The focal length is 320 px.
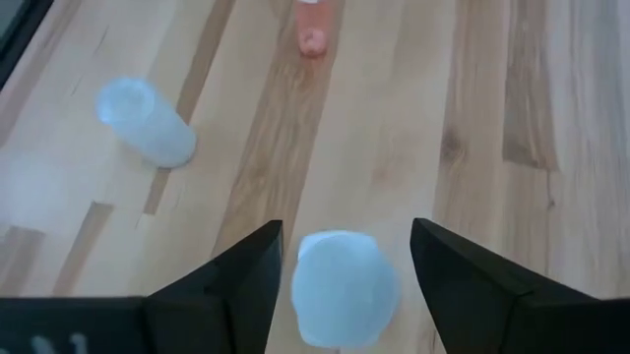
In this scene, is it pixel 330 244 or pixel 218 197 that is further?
pixel 218 197

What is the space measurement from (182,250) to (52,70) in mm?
174

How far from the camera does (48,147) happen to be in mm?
220

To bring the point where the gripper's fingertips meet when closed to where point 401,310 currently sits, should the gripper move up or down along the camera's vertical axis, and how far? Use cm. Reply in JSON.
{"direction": "down", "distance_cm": 6.1}

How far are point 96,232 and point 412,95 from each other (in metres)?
0.236

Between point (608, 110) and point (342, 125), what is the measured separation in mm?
202

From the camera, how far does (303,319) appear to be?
11.7 cm

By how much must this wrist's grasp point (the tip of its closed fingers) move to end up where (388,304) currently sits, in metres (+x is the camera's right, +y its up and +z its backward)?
(0.015, -0.028, -0.009)

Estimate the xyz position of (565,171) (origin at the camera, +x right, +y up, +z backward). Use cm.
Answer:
(17.4, 0.6, -22.4)

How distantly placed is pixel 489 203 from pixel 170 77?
24.6 cm

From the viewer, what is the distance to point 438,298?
0.086 meters

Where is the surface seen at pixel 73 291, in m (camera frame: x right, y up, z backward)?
(-0.149, -0.068, -0.193)

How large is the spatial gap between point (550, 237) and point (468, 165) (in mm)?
70

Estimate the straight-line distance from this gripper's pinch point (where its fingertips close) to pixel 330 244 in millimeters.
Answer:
17

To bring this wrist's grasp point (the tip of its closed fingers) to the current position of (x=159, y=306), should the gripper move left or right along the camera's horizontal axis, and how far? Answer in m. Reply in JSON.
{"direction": "left", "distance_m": 0.030}

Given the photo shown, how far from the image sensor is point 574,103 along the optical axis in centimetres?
24.0

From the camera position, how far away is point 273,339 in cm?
18.8

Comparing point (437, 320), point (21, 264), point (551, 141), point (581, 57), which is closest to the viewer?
point (437, 320)

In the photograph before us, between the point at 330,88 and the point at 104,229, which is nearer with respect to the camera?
the point at 104,229

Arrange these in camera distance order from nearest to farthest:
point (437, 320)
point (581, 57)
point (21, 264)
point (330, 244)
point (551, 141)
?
point (437, 320) → point (330, 244) → point (21, 264) → point (551, 141) → point (581, 57)

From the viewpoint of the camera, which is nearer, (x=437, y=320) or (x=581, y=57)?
(x=437, y=320)

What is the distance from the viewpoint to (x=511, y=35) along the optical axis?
0.258 m

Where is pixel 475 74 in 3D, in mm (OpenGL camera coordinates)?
(121, 81, -246)

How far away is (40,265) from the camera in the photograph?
0.646 feet

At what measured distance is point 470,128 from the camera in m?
0.232

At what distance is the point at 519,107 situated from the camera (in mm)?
238

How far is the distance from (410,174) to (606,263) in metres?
0.137
